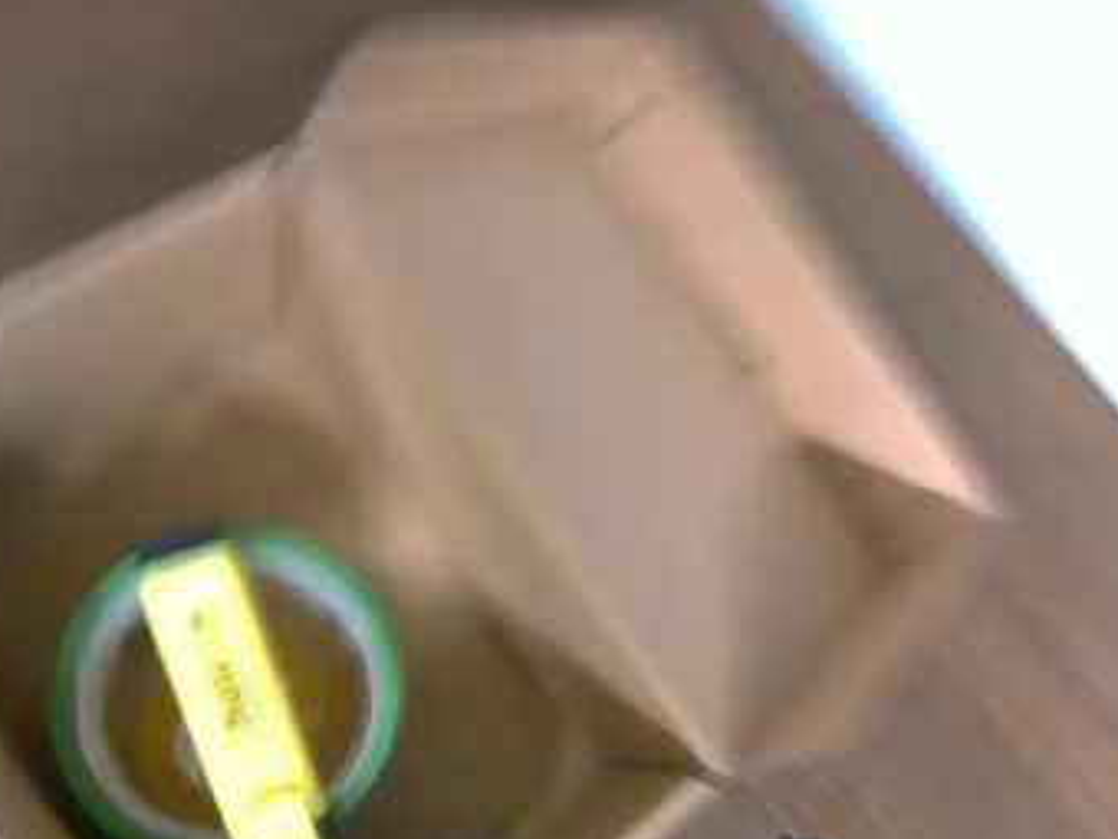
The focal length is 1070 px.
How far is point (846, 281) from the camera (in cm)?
43.8
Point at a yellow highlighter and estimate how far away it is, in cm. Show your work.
Location: (228, 682)
Opposite edges: (202, 766), (302, 732)
Size in the image = sqrt((302 - 202)^2 + (766 - 732)^2) = 106 px
Real size: about 2.5 cm
Distance from the camera = focal length * real size / size in the image = 1070 * 2.5 / 106 = 25.2 cm
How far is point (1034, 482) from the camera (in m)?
0.447
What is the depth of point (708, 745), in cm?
29.9
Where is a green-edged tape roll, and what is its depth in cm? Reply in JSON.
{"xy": [287, 560], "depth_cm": 32.3}
